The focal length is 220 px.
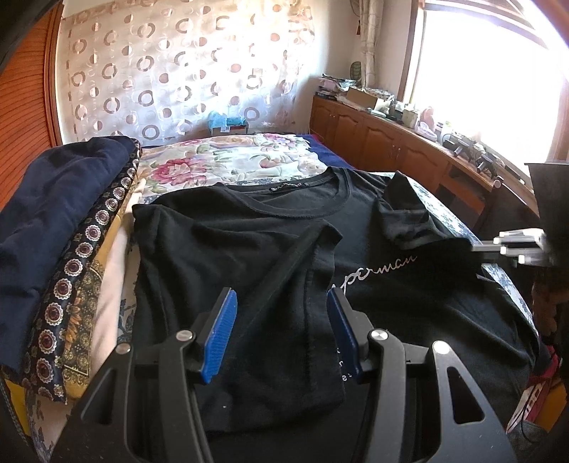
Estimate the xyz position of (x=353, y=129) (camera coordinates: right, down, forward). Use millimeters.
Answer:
(570, -859, 1538)

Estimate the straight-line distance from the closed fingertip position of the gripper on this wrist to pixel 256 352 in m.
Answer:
0.051

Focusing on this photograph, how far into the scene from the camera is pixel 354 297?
6.97 inches

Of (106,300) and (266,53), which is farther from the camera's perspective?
(266,53)

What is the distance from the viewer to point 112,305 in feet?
0.459

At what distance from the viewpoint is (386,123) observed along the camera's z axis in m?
1.242

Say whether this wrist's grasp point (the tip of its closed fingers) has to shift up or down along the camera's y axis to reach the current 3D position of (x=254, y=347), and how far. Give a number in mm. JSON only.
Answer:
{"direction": "down", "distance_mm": 44}

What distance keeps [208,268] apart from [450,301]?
24.5 cm

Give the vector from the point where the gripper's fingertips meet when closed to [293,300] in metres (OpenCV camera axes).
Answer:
(0.009, 0.016, 0.040)

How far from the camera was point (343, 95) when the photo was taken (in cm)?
155.7

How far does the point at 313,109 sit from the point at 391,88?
2.686 ft

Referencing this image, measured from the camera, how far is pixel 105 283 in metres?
0.145

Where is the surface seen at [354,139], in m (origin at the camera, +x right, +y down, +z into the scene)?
(0.578, -0.788, 1.569)

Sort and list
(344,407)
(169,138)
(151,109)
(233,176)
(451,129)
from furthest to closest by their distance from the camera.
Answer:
(169,138)
(151,109)
(451,129)
(233,176)
(344,407)

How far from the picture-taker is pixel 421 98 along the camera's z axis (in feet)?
4.235

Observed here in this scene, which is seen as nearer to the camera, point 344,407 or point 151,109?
point 344,407

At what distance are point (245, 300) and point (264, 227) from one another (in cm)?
9.1

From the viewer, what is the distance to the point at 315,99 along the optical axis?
1.833 meters

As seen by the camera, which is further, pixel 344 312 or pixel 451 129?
pixel 451 129

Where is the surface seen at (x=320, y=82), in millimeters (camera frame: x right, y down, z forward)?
(369, -1499, 1714)

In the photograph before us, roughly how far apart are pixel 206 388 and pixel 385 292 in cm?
16.6

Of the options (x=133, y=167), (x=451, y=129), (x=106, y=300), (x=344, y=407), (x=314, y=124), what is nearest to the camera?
(x=344, y=407)

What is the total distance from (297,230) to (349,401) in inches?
6.81

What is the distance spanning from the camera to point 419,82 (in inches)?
48.75

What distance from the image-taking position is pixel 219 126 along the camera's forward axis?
62.16 inches

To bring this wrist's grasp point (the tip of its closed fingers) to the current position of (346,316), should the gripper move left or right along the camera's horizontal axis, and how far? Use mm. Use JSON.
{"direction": "right", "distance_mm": 28}

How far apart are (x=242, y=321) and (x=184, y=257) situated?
0.268 ft
